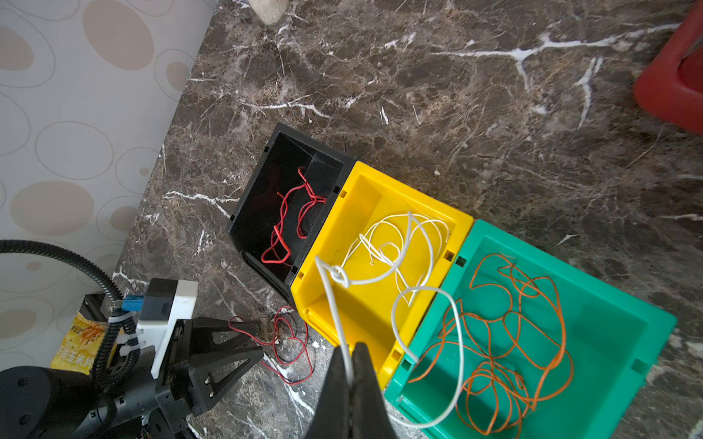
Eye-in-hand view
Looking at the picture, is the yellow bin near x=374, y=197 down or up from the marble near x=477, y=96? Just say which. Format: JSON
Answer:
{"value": "down"}
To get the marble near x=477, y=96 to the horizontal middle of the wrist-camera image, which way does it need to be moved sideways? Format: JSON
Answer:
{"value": "left"}
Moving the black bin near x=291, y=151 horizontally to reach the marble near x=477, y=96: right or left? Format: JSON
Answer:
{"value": "right"}
